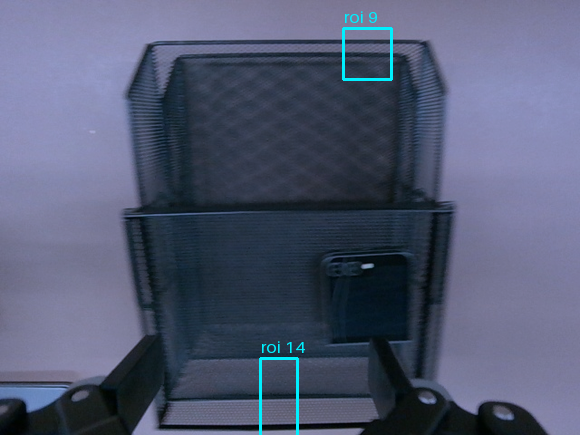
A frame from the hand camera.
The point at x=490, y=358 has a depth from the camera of forty-seven centimetres.
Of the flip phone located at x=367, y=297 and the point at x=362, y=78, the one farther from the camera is the point at x=362, y=78.
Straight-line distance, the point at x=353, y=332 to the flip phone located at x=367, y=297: three centimetres.
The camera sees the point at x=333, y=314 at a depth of thirty centimetres.
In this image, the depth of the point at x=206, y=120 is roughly thirty-nine centimetres.
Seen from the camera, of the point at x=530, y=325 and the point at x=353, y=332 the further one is the point at x=530, y=325.
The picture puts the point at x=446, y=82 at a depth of thirty-eight centimetres.
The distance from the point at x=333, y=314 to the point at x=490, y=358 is thirty-one centimetres.
